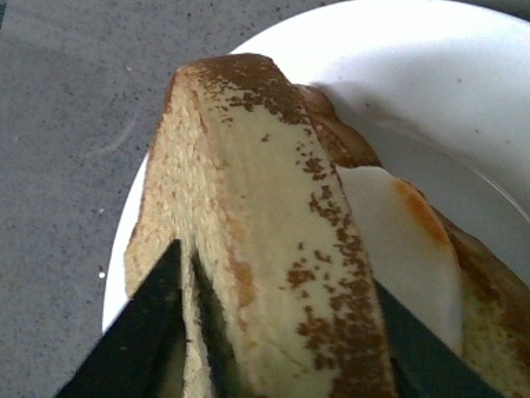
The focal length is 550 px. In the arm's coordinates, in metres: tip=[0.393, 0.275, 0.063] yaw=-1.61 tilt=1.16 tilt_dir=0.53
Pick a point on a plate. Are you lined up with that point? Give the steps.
Plate: at (478, 105)
Where the gripper would land if lowered straight down: (238, 252)
Error right in the picture ≈ 0.019 m
Error up in the picture ≈ 0.043 m
Picture right, in the arm's axes = (cos(yaw), sin(yaw)) = (cos(-1.61), sin(-1.61)) = (-0.039, -0.999)
Picture up, in the arm's axes = (-sin(yaw), cos(yaw)) = (0.999, -0.039)
Move = error right · picture right + error up · picture up = 0.019 · (-0.039, -0.999) + 0.043 · (0.999, -0.039) = (0.042, -0.021) m
New position = tip + move = (0.393, 0.275) + (0.042, -0.021) = (0.435, 0.254) m
Distance to move = √(0.042² + (-0.021)²) = 0.047 m
Lined up (within 0.02 m)? 0.047 ≥ 0.02, so no
